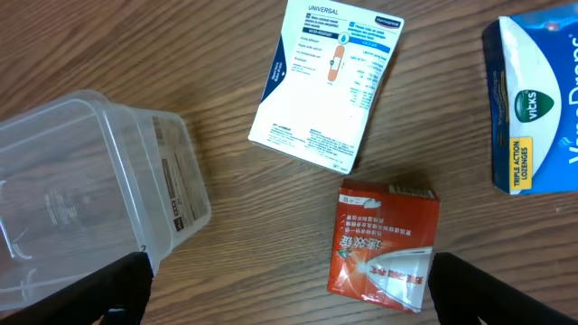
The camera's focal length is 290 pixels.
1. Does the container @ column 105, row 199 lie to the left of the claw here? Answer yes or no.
Yes.
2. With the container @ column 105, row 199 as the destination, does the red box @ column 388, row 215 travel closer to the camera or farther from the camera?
farther
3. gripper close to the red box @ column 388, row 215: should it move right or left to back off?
left
